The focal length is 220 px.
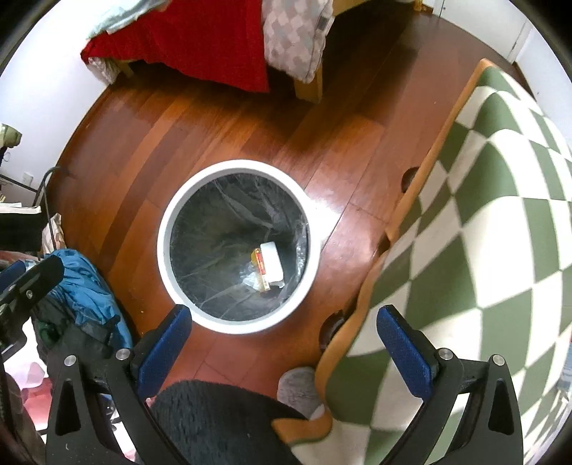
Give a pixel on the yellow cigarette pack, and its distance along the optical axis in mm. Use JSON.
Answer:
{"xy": [260, 265], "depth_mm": 511}

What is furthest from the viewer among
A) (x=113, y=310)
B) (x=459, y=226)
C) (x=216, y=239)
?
(x=113, y=310)

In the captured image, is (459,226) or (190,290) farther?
(190,290)

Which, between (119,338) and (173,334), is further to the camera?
(119,338)

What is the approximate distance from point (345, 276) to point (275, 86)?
2.340 feet

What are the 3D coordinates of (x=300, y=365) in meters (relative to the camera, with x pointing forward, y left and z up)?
(0.514, -0.042, -0.320)

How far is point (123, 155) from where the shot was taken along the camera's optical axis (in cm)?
74.0

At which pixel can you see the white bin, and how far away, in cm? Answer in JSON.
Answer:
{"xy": [236, 324], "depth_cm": 28.9}

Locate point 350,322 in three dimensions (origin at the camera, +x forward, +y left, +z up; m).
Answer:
(0.282, -0.092, -0.110)

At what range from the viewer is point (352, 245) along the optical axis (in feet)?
1.806

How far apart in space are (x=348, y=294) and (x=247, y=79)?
2.289 ft

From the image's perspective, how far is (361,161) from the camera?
58.4 centimetres

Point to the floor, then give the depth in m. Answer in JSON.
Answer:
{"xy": [222, 125], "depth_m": 0.676}

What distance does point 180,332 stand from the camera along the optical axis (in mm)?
92

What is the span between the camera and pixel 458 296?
0.114 meters

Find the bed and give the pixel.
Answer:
(200, 39)

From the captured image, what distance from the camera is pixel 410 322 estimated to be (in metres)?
0.155

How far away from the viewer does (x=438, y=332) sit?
4.50 inches

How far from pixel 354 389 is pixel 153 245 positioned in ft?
2.262

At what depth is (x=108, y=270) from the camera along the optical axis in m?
0.643

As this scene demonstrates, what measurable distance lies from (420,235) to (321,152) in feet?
1.472
